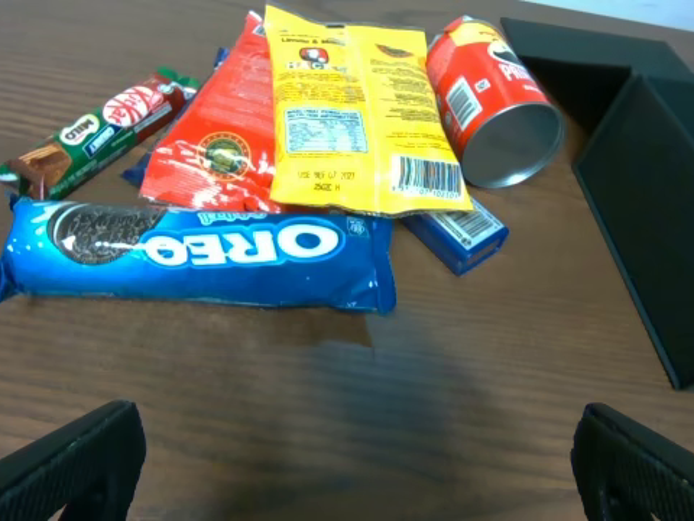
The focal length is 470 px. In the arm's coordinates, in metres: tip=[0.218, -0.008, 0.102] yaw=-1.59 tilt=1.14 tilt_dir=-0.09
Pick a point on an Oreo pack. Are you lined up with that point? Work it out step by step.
Oreo pack: at (86, 251)
Where the gripper would land if lowered vertically: below the image
Error right in the image ≈ -0.105 m
Error up in the image ≈ 0.095 m
Image right, in the arm's axes = (cos(yaw), sin(yaw)) = (cos(-1.59), sin(-1.59)) = (-0.019, -1.000)
Image up, in the arm's axes = (-sin(yaw), cos(yaw)) = (1.000, -0.019)
Move = error right × image right + error up × image up = -0.105 × (-0.019, -1.000) + 0.095 × (1.000, -0.019) = (0.097, 0.103) m
New position = tip + move = (0.218, -0.008) + (0.097, 0.103) = (0.315, 0.095) m
Distance to move = √(0.097² + 0.103²) = 0.141 m
Lined up (within 0.02 m)? 0.141 ≥ 0.02, so no
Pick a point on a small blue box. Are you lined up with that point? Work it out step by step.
Small blue box: at (461, 236)
Where the gripper would land if lowered vertically: below the image
Error right in the image ≈ 0.075 m
Error up in the image ≈ 0.142 m
Image right, in the arm's axes = (cos(yaw), sin(yaw)) = (cos(-1.59), sin(-1.59)) = (-0.019, -1.000)
Image up, in the arm's axes = (-sin(yaw), cos(yaw)) = (1.000, -0.019)
Move = error right × image right + error up × image up = 0.075 × (-0.019, -1.000) + 0.142 × (1.000, -0.019) = (0.141, -0.078) m
New position = tip + move = (0.218, -0.008) + (0.141, -0.078) = (0.359, -0.086) m
Distance to move = √(0.141² + (-0.078)²) = 0.161 m
Lined up (within 0.02 m)? 0.161 ≥ 0.02, so no
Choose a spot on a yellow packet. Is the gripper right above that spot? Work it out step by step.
Yellow packet: at (366, 159)
Where the gripper would land if lowered vertically: below the image
Error right in the image ≈ 0.015 m
Error up in the image ≈ 0.160 m
Image right, in the arm's axes = (cos(yaw), sin(yaw)) = (cos(-1.59), sin(-1.59)) = (-0.019, -1.000)
Image up, in the arm's axes = (-sin(yaw), cos(yaw)) = (1.000, -0.019)
Move = error right × image right + error up × image up = 0.015 × (-0.019, -1.000) + 0.160 × (1.000, -0.019) = (0.160, -0.018) m
New position = tip + move = (0.218, -0.008) + (0.160, -0.018) = (0.378, -0.026) m
Distance to move = √(0.160² + (-0.018)²) = 0.161 m
Lined up (within 0.02 m)? 0.161 ≥ 0.02, so no
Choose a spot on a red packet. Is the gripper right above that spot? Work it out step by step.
Red packet: at (211, 164)
Where the gripper would land if lowered vertically: below the image
Error right in the image ≈ -0.066 m
Error up in the image ≈ 0.170 m
Image right, in the arm's axes = (cos(yaw), sin(yaw)) = (cos(-1.59), sin(-1.59)) = (-0.019, -1.000)
Image up, in the arm's axes = (-sin(yaw), cos(yaw)) = (1.000, -0.019)
Move = error right × image right + error up × image up = -0.066 × (-0.019, -1.000) + 0.170 × (1.000, -0.019) = (0.171, 0.063) m
New position = tip + move = (0.218, -0.008) + (0.171, 0.063) = (0.389, 0.055) m
Distance to move = √(0.171² + 0.063²) = 0.182 m
Lined up (within 0.02 m)? 0.182 ≥ 0.02, so no
